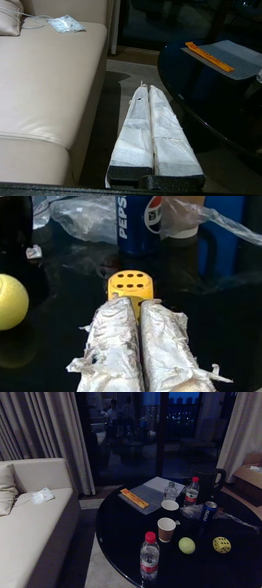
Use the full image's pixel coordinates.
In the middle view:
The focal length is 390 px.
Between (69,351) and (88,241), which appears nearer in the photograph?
(69,351)

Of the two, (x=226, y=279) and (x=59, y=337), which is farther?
(x=226, y=279)

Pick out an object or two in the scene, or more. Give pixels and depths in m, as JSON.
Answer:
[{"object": "yellow die", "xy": [130, 284], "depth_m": 0.444}]

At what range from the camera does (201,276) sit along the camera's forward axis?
550 mm

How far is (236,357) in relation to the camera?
424mm

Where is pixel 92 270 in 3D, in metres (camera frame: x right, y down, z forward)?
(-0.058, -0.033, 0.568)

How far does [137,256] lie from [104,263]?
51 millimetres

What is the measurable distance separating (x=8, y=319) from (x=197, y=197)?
334 mm

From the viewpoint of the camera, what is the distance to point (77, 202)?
62.5cm

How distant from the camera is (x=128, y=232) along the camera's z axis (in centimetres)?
57.5

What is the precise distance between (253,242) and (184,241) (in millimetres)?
105

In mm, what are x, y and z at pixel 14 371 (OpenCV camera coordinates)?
(-126, 83, 407)

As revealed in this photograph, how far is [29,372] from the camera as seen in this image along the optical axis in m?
0.405

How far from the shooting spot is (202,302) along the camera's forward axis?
0.502m

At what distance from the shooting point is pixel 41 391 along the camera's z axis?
38.4 centimetres

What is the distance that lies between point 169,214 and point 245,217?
0.163 metres

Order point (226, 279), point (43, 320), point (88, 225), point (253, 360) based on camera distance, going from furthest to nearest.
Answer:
point (88, 225) → point (226, 279) → point (43, 320) → point (253, 360)

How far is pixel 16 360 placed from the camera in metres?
0.421
